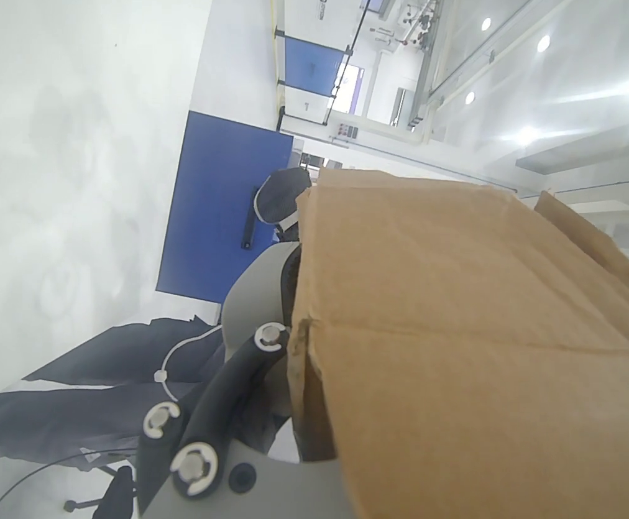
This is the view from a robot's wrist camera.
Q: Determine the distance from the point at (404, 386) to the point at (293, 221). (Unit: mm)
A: My estimate is 230 millimeters.
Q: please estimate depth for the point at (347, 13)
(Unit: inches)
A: The depth is 142.5 inches.
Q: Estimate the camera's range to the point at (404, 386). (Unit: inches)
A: That's 2.6 inches.
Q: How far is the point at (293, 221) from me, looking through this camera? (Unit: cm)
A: The point at (293, 221) sits about 28.3 centimeters away.
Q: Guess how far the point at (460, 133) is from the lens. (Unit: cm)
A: I'd estimate 621.1 centimeters.
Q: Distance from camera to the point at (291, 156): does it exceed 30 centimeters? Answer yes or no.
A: yes
